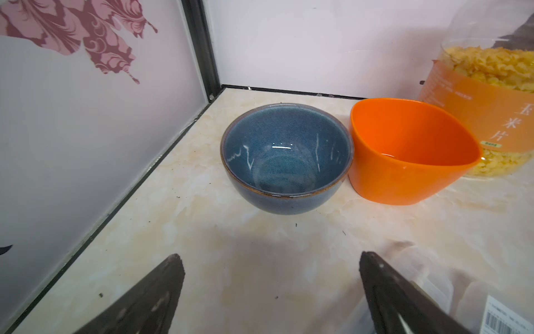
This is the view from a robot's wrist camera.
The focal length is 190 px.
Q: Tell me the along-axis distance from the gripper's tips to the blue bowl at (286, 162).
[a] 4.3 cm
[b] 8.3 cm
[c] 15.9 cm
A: [c] 15.9 cm
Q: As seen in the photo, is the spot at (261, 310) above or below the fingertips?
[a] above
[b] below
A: [b] below
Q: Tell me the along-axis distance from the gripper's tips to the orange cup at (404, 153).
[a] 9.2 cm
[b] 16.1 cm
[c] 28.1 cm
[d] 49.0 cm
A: [b] 16.1 cm
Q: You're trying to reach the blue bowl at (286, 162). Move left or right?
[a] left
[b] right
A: [b] right
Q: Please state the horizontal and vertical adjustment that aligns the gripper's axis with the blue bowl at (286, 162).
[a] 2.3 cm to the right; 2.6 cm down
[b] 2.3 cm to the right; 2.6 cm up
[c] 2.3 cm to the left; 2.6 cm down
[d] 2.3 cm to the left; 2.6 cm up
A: [a] 2.3 cm to the right; 2.6 cm down
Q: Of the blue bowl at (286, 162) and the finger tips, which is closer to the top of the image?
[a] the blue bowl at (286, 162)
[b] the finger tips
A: [a] the blue bowl at (286, 162)
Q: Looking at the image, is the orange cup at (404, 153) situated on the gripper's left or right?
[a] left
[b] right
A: [b] right
